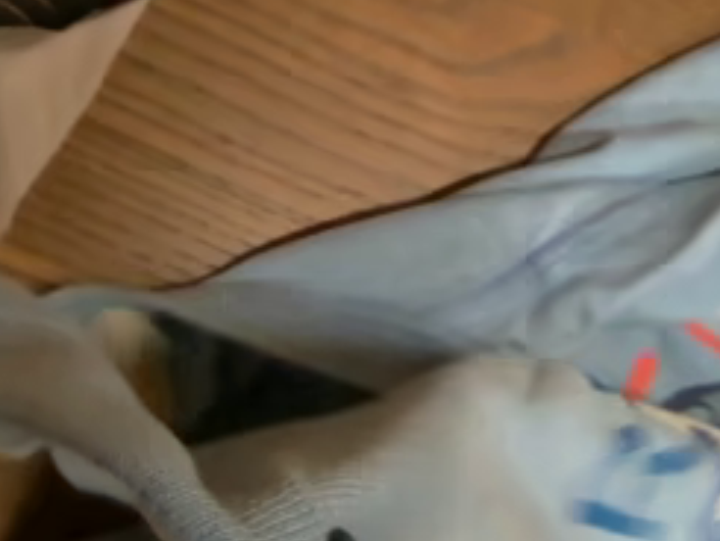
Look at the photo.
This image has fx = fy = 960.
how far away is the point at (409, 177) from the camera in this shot roughly 27.3 cm
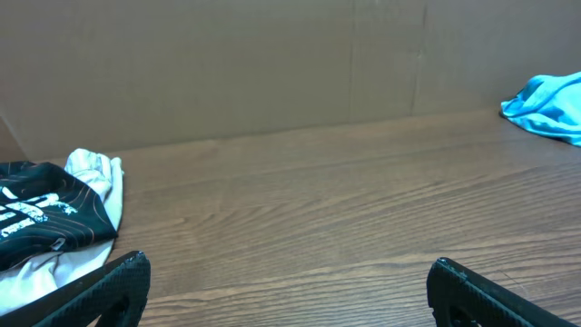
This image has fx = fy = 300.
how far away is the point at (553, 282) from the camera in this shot roughly 27.3 cm
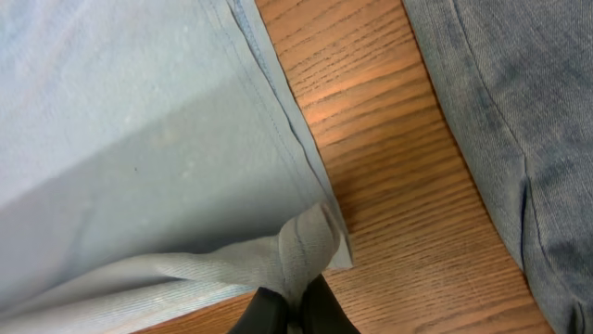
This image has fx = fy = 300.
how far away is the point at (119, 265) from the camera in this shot roughly 23.5 cm
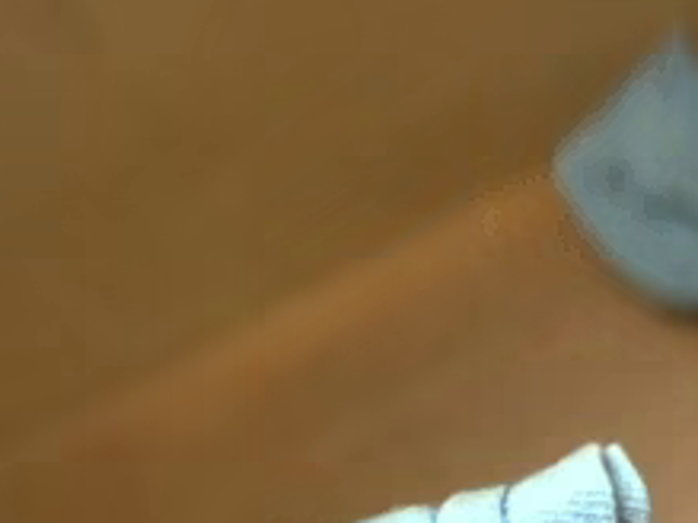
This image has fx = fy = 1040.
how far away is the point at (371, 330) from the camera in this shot roughly 78.3 cm
